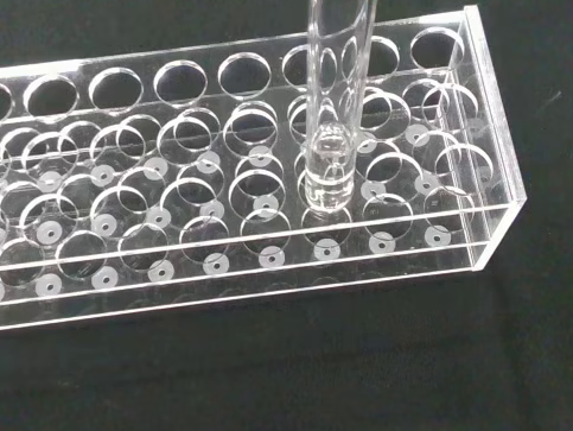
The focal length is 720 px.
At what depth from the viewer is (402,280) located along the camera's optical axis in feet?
1.015

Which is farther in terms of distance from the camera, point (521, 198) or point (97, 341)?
point (97, 341)

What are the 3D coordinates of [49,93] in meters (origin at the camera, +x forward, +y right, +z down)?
(0.346, -0.112, -0.058)

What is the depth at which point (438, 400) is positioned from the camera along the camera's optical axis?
290 millimetres

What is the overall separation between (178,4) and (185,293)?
6.11 inches

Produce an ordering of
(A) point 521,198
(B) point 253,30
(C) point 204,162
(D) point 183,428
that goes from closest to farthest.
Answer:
1. (A) point 521,198
2. (D) point 183,428
3. (C) point 204,162
4. (B) point 253,30

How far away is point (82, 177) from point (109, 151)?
0.65 inches

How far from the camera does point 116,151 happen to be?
323mm

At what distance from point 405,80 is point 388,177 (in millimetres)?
43

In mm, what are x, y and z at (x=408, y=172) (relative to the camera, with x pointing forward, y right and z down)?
(317, 54, -19)

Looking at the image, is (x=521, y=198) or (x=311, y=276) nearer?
(x=521, y=198)

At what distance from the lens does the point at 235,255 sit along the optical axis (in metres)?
0.311

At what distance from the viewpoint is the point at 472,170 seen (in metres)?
0.283

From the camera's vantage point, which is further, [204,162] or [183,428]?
[204,162]

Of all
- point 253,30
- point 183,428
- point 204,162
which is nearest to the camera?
point 183,428

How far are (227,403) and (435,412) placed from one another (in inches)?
3.28

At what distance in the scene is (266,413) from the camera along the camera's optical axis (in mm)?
291

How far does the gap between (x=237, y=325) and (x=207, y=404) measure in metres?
0.034

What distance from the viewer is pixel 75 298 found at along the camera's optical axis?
31.1 cm

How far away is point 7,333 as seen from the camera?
30.9 centimetres

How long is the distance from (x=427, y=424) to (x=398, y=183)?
101 mm

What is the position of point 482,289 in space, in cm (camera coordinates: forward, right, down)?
(30.7, 8.3, 3.1)

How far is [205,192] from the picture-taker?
0.320m
